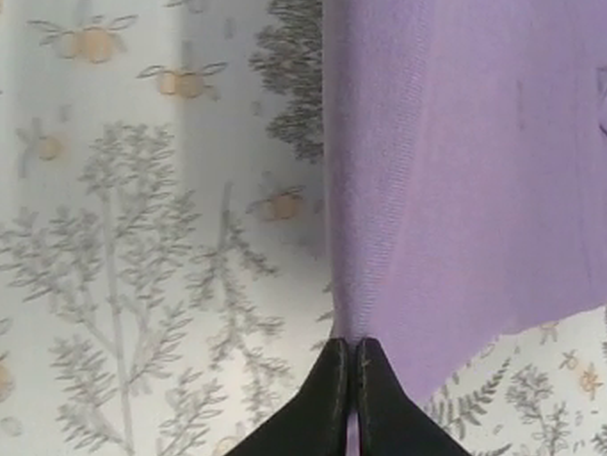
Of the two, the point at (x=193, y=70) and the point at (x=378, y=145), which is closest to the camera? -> point at (x=378, y=145)
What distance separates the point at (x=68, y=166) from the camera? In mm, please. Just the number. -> 273
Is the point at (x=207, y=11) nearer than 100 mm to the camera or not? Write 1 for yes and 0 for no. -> 0
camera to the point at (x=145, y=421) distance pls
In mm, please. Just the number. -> 287
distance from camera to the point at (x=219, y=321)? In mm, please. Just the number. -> 291
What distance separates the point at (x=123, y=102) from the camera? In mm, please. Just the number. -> 276
